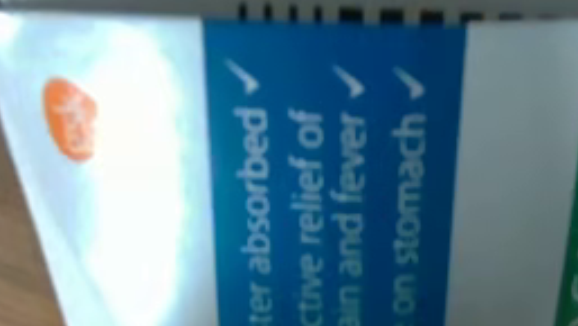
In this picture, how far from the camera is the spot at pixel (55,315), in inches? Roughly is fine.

4

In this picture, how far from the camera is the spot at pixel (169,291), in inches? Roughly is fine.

2

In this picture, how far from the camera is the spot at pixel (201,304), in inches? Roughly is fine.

2

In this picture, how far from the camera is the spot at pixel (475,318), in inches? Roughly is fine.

2

